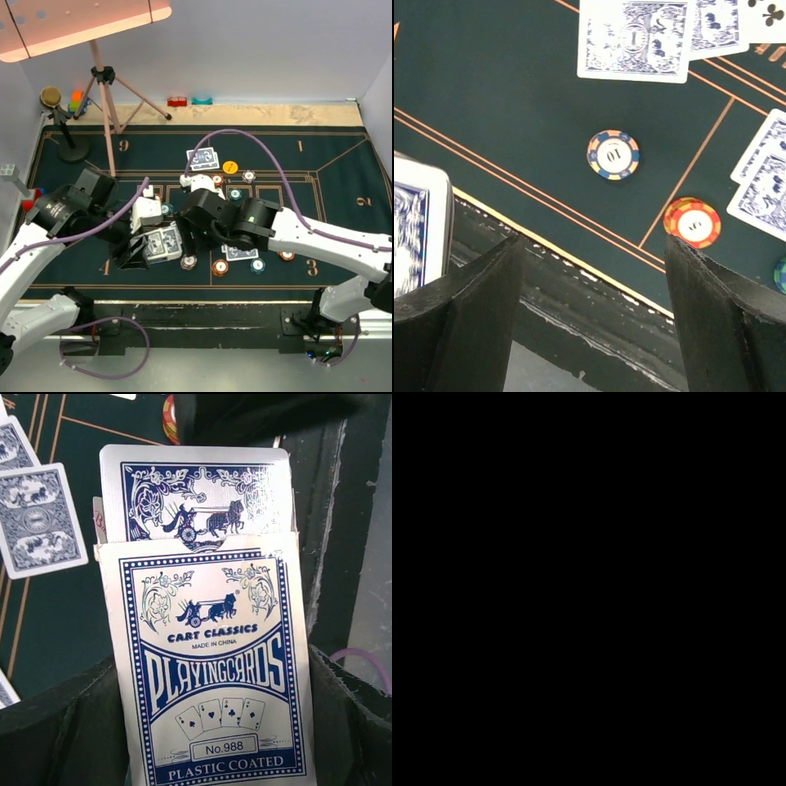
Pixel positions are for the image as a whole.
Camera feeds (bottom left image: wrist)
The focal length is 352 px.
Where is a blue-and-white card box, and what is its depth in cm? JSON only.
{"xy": [208, 639], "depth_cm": 11.4}
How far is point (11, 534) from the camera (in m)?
0.287
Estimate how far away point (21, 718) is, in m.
0.072
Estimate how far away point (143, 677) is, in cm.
11.0
